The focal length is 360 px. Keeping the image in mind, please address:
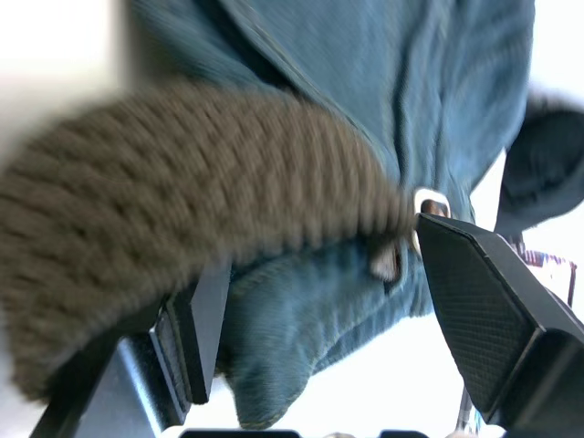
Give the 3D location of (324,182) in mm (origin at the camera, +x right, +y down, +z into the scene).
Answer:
(7, -7, 73)

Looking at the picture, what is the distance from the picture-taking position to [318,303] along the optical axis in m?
0.118

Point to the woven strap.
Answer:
(182, 201)

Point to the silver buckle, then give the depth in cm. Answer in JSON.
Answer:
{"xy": [430, 203], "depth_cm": 14.1}

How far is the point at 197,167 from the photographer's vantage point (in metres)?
0.060

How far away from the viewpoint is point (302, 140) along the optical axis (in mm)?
73

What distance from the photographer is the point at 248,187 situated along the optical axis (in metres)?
0.062

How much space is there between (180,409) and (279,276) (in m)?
0.052

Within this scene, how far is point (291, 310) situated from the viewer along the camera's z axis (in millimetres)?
111

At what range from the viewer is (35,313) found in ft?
0.193

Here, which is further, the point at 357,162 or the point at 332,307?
the point at 332,307

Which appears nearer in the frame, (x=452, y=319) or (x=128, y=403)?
(x=128, y=403)

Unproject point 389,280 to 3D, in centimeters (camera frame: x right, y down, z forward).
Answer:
(3.5, 2.3, 12.7)

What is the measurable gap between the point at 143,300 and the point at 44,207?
2.6 centimetres

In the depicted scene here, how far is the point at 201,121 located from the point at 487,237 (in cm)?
6.1

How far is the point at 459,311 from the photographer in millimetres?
76

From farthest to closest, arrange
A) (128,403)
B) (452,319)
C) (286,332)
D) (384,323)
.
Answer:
(384,323) → (286,332) → (452,319) → (128,403)

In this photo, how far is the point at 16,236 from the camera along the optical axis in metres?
0.063
